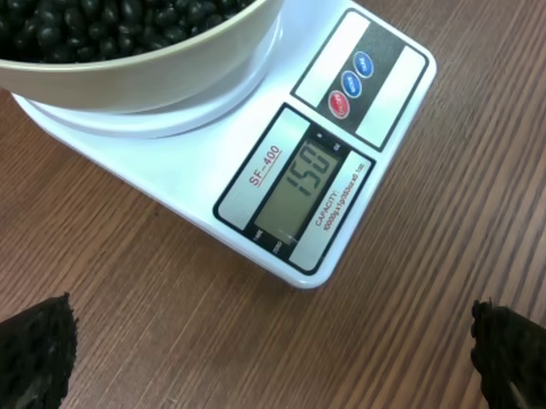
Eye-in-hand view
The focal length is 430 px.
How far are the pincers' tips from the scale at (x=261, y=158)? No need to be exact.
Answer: 12 cm
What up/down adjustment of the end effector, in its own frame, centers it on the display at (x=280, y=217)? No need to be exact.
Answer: 4 cm down
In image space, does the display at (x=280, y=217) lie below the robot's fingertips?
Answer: no
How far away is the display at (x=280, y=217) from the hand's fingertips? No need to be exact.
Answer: 11 cm
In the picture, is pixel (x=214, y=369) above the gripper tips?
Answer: no
